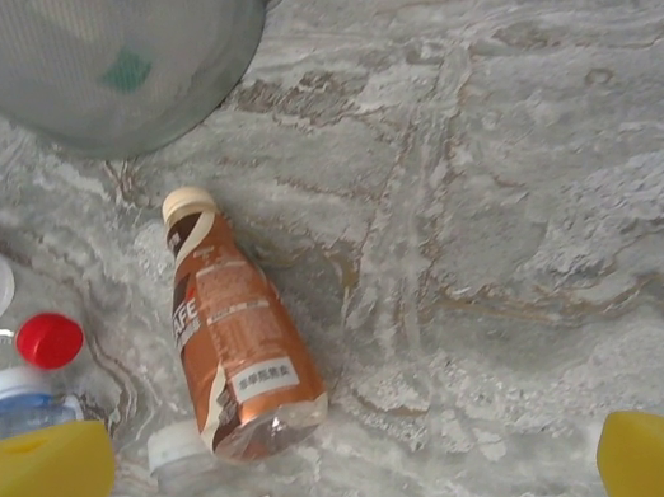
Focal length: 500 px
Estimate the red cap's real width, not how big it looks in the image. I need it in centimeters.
3.4 centimetres
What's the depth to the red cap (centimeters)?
28.4 centimetres
